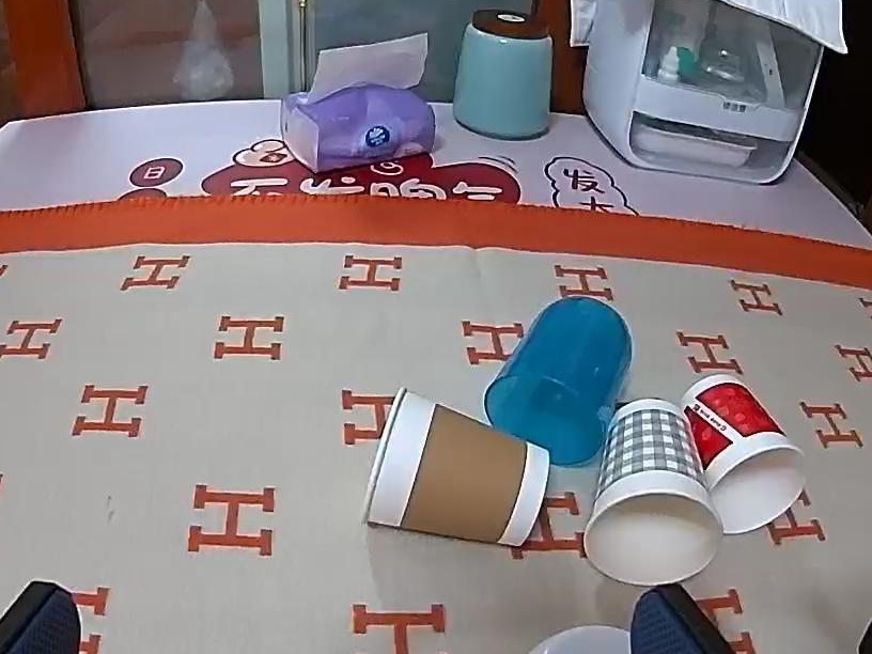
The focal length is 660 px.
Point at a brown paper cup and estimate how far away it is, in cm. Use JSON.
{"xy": [454, 478], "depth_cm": 30.5}
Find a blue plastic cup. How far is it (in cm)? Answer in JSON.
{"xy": [555, 390], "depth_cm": 34.1}
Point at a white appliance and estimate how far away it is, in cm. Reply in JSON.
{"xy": [703, 29], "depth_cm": 53.6}
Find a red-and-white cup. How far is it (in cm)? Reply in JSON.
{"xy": [768, 463], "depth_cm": 32.4}
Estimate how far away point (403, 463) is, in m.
0.304
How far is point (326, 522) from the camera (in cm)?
34.9
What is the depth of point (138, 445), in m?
0.384
